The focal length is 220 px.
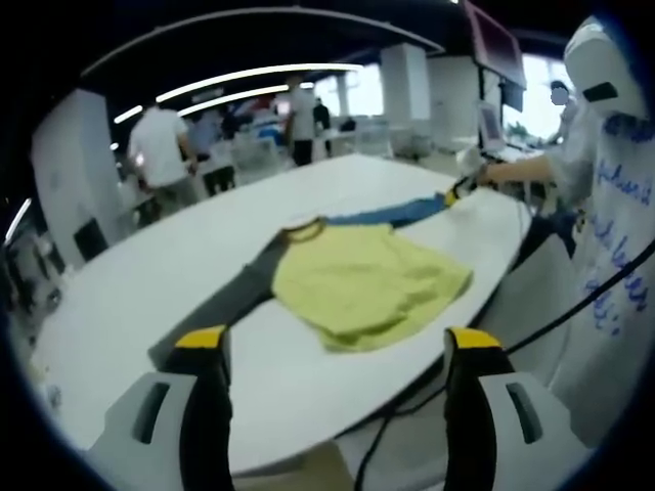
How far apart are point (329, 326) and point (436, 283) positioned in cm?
21.7

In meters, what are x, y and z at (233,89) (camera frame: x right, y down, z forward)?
(-2.736, -4.055, 4.332)

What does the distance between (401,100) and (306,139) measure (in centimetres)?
294.3

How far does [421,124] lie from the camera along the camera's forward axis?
326.4 cm

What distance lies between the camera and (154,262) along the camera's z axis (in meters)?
0.557

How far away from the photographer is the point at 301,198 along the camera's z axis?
820 mm

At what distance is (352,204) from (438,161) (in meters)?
3.804

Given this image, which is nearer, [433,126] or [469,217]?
[469,217]

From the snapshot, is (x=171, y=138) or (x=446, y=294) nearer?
(x=446, y=294)

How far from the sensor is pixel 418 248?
0.485 meters

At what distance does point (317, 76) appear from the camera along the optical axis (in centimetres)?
511.9

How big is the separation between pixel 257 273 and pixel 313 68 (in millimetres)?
5921

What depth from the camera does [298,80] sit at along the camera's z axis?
1.792 m

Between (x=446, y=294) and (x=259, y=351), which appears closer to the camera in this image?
(x=259, y=351)

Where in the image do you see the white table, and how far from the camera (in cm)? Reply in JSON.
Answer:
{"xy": [154, 276], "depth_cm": 48.9}

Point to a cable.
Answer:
(576, 309)

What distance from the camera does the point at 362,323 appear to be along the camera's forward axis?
1.035 feet

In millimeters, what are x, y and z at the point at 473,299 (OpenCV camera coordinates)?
(258, 110, 340)

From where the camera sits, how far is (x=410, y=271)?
41.5 centimetres
